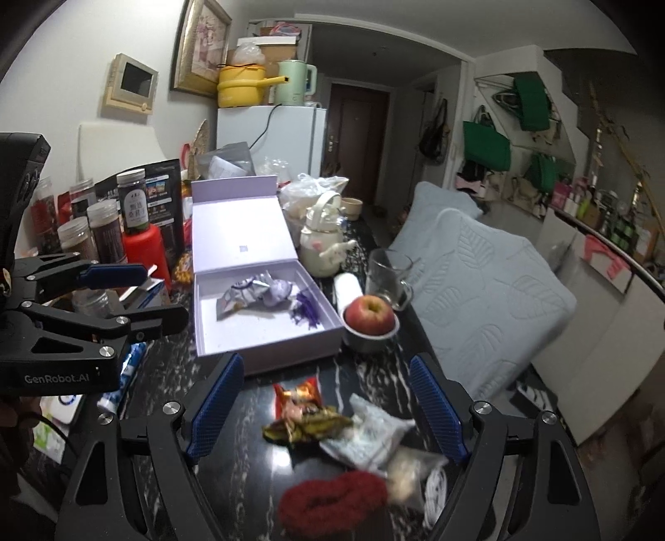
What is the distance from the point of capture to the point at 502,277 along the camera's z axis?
17.95 inches

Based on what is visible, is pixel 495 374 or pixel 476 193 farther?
pixel 476 193

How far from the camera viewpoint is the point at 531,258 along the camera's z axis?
418 mm

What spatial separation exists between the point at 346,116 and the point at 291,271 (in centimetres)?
373.8

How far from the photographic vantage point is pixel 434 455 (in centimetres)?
23.4

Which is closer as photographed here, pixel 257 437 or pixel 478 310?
pixel 257 437

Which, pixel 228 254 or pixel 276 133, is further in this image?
pixel 276 133

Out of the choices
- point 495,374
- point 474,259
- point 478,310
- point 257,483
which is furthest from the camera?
point 474,259

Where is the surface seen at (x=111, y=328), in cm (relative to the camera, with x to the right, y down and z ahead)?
(-10.1, 2.1, 8.7)

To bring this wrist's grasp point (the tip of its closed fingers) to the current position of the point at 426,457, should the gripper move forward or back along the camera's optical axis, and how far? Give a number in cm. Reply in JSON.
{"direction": "forward", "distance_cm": 9.9}

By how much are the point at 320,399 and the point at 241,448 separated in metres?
0.123

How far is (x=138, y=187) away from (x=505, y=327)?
73.2 centimetres

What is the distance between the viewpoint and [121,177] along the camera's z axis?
0.314 metres

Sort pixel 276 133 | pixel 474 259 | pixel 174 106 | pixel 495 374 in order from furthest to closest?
pixel 276 133, pixel 174 106, pixel 474 259, pixel 495 374

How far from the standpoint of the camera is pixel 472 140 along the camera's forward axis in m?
1.456

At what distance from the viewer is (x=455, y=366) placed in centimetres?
48.2

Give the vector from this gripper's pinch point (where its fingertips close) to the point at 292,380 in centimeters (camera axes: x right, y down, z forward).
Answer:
(-5.3, 10.6, 22.8)

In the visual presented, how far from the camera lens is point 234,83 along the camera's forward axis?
810mm

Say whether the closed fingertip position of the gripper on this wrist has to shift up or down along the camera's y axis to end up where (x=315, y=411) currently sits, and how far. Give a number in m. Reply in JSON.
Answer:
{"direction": "down", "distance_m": 0.106}

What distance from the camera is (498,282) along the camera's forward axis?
0.460m

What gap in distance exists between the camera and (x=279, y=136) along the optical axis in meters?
1.018

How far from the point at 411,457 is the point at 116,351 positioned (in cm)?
29.6

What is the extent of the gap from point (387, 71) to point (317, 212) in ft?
10.366

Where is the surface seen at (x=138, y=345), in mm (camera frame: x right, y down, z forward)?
(-310, 101, 329)

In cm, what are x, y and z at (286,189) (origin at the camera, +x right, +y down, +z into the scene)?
(-10.7, -24.4, 62.9)

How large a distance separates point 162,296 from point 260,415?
290 mm

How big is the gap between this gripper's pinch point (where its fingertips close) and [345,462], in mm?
204
